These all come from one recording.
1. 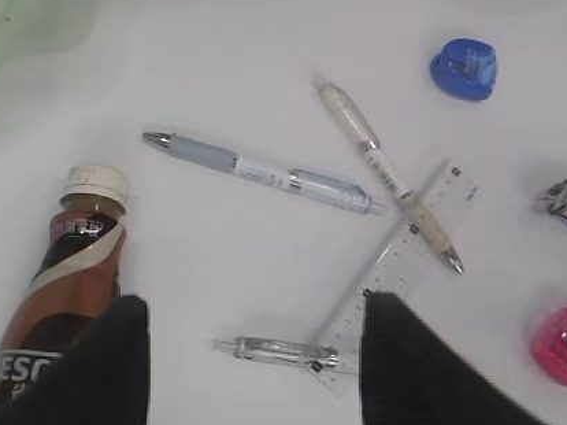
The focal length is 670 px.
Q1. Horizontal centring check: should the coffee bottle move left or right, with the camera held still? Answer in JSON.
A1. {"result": "right"}

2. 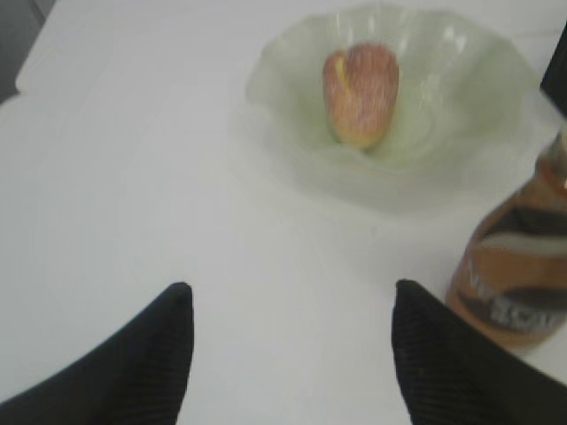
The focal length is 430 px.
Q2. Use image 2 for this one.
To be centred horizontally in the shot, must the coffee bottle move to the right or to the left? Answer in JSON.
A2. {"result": "left"}

